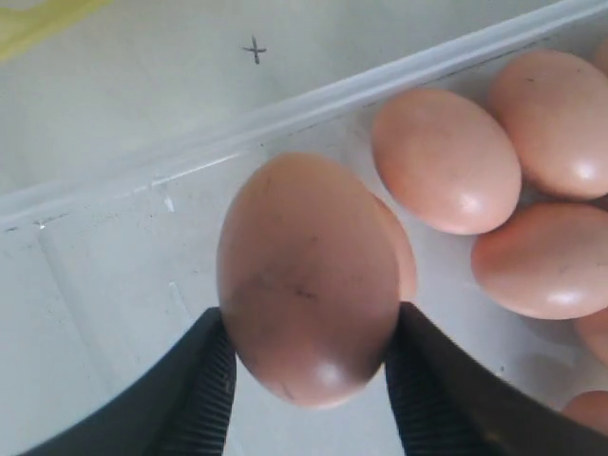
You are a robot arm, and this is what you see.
Is the surface at (x=172, y=392) set back farther from the camera than the small drawn cross near (x=254, y=47)?
Answer:
Nope
Measure the surface at (x=378, y=120) to the small drawn cross near (x=254, y=47), straight line. No need to be exact. Reply in plain English.
Answer:
Approximately 6 centimetres.
Guess how far the surface at (x=281, y=316) is from the lens. No need to be exact. Reply in plain English.
Answer:
That's 10 centimetres.
Check which of the surface at (x=211, y=231) and the surface at (x=443, y=347) is farther from the camera. Reply in plain English.
Answer:
The surface at (x=211, y=231) sits farther back.
the depth at the surface at (x=587, y=191)? No need to be exact. Reply in plain English.
Answer:
It's about 17 centimetres away.
